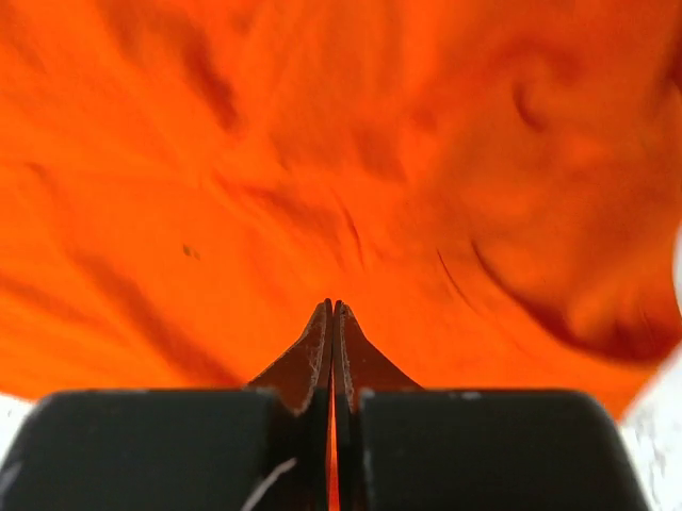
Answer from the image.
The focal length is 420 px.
Along the camera's viewing axis, pixel (318, 31) is 15.2 cm out.
The distance of pixel (318, 31) from pixel (152, 297) is about 16.0 cm.
Given pixel (70, 300) and pixel (421, 138), the farther one from the lens is pixel (70, 300).
From the viewpoint of this photo, pixel (201, 119) is 17.8 cm away.
